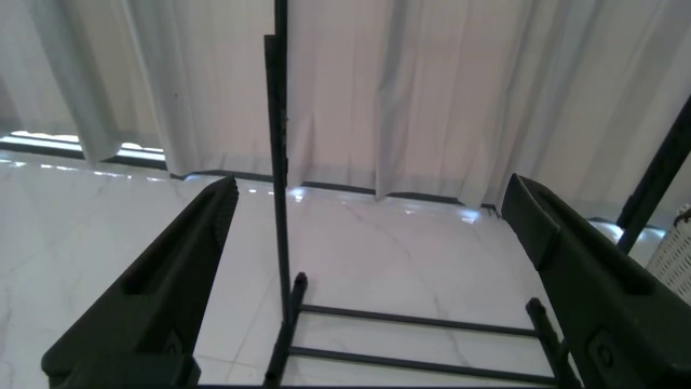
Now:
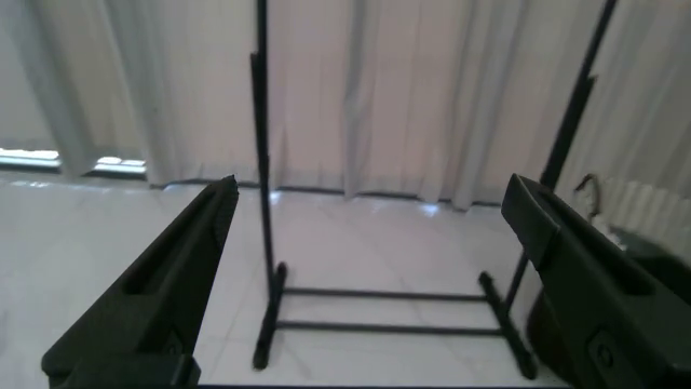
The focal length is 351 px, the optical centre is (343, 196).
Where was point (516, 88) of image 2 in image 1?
[587, 80]
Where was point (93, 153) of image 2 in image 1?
[114, 139]
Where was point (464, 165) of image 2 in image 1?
[515, 169]
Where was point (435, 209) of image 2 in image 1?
[476, 215]
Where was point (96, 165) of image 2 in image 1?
[119, 151]
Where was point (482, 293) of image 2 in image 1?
[532, 327]
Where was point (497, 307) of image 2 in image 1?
[550, 347]
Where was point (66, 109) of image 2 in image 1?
[86, 92]
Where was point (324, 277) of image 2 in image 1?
[347, 293]
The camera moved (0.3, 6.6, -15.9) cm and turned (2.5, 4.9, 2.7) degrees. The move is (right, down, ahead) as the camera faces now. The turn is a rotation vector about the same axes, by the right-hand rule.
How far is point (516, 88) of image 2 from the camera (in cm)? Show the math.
Same point in image 1: (587, 80)
Lens distortion: small
With the camera's turn undone = (587, 80) rotated by (-2.5, -4.9, -2.7) degrees = (537, 92)
Disparity in x = 537 − 516 = 21 px
Pixels from centre = 537 − 343 = 194 px
Depth = (focal length × move right − pixels from centre × move ahead) / disparity = (351 × 0.3 − 194 × (-15.9)) / 21 = (105.3 − (-3084.6)) / 21 = 3189.9 / 21 = 151.9 cm
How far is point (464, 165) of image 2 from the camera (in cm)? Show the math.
Same point in image 1: (515, 169)
Lens distortion: small
With the camera's turn undone = (515, 169) rotated by (-2.5, -4.9, -2.7) degrees = (478, 178)
Disparity in x = 478 − 464 = 14 px
Pixels from centre = 478 − 343 = 135 px
Depth = (focal length × move right − pixels from centre × move ahead) / disparity = (351 × 0.3 − 135 × (-15.9)) / 14 = (105.3 − (-2146.5)) / 14 = 2251.8 / 14 = 160.8 cm
